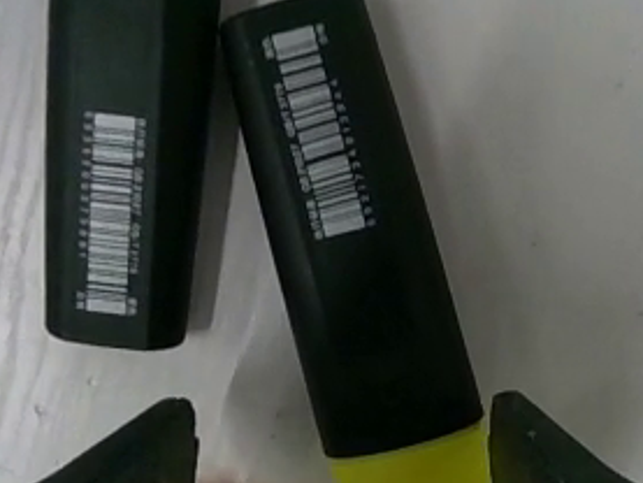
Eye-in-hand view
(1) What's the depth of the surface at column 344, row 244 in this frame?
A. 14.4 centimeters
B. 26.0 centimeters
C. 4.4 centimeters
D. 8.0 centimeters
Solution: A
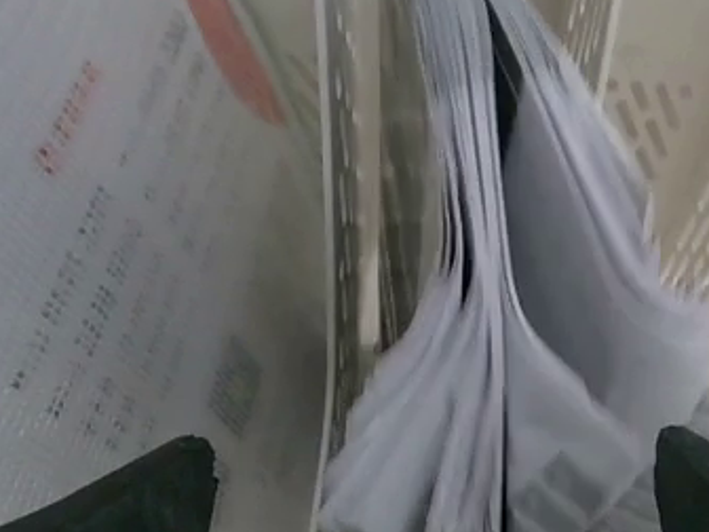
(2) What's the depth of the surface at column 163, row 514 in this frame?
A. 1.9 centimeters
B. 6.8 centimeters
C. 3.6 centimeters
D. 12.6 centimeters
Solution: D
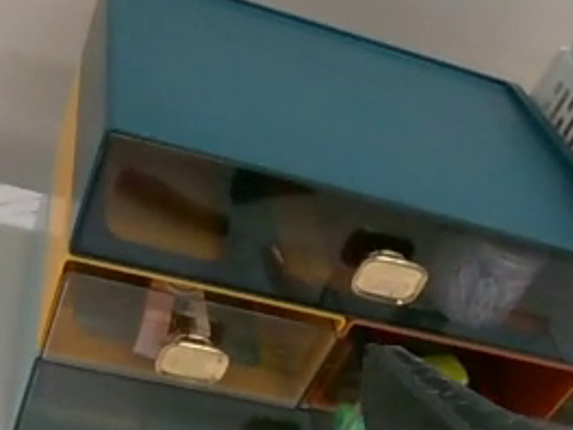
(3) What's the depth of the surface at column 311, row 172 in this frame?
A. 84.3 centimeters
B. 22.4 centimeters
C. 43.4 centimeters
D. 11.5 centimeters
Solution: C
